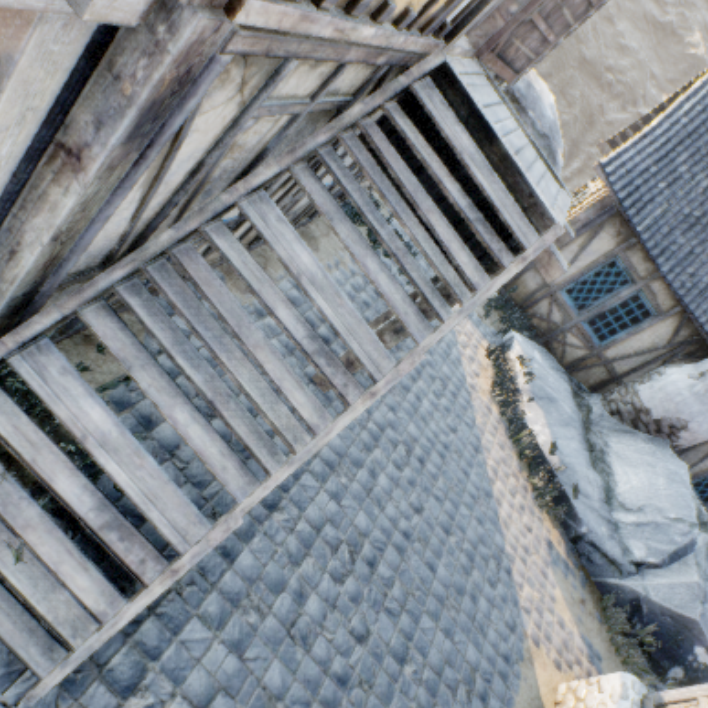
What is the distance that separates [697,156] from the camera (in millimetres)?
12046

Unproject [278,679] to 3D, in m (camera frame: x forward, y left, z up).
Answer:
(4.37, 0.60, -2.58)

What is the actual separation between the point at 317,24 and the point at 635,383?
11469 mm

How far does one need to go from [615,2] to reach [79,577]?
64.0 metres

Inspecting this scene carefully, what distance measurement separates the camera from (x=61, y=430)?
4.19 m

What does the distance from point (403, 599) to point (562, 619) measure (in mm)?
3597

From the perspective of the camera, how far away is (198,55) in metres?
2.44

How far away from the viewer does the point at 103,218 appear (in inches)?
123

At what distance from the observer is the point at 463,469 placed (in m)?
8.30

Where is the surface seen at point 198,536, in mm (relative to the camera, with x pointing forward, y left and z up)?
(3681, 1015, -1200)

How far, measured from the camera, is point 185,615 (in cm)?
411

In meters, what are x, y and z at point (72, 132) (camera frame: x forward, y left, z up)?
(2.61, 1.22, 0.94)

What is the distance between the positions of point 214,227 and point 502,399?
7447 millimetres

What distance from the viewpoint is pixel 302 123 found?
4.35m

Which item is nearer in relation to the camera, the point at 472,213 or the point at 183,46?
the point at 183,46

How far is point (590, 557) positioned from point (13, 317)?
933cm

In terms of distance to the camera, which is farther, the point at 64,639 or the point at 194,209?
the point at 194,209

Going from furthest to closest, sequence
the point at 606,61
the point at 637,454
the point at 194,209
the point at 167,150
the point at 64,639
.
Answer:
1. the point at 606,61
2. the point at 637,454
3. the point at 194,209
4. the point at 64,639
5. the point at 167,150

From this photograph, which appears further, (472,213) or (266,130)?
(472,213)

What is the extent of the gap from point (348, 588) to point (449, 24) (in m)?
4.92

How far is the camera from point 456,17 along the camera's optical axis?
4.93 metres

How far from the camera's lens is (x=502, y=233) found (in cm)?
539

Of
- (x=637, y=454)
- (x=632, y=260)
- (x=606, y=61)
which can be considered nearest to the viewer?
(x=637, y=454)
